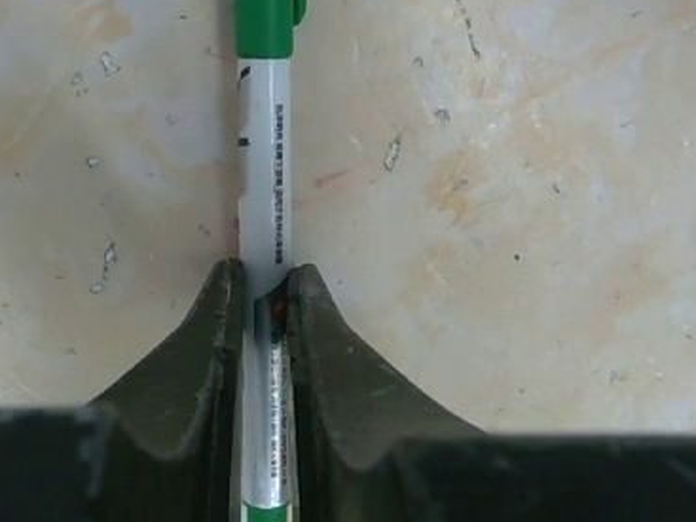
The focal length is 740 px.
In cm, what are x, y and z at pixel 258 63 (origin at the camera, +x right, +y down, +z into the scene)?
(-1.6, -3.5, 13.0)

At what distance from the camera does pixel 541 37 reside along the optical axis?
15.1cm

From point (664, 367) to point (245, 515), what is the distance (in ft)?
0.33

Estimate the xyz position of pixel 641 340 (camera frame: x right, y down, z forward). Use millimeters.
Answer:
(66, 18, 179)

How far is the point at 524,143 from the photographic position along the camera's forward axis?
0.517 ft

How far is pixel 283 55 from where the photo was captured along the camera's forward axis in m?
0.13

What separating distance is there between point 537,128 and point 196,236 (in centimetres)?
7.4

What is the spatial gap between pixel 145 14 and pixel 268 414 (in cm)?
8.3

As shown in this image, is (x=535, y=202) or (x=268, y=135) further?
(x=535, y=202)

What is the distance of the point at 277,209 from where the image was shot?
14.0 cm

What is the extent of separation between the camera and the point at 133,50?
13.4 centimetres

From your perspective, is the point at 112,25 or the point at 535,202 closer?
the point at 112,25

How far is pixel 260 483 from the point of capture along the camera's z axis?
6.30 inches

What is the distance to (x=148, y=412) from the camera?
7.7cm

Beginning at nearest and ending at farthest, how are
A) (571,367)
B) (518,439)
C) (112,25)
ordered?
(518,439), (112,25), (571,367)

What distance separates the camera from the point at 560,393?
0.18 metres

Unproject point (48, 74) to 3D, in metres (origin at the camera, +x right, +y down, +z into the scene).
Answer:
(-0.056, -0.035, 0.132)

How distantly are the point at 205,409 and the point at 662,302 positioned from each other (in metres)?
0.13

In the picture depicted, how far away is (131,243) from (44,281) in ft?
0.06

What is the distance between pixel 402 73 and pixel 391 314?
0.168 ft

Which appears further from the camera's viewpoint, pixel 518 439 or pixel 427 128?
pixel 427 128

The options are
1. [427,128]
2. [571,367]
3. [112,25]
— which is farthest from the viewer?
[571,367]

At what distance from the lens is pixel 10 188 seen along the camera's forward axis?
0.14 m
